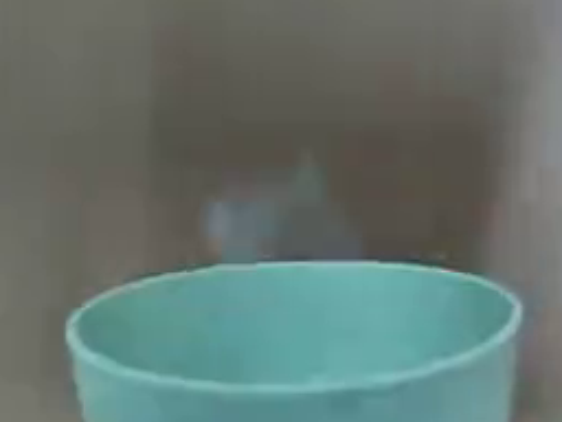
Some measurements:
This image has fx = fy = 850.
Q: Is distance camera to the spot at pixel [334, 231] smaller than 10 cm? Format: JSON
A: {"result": false}
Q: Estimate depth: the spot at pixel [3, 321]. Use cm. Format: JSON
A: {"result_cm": 21.1}
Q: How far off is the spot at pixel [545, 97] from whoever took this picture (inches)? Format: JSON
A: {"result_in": 7.2}
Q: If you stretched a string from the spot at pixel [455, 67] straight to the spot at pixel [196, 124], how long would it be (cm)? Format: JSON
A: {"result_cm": 5.9}
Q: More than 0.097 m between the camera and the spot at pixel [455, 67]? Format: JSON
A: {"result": true}
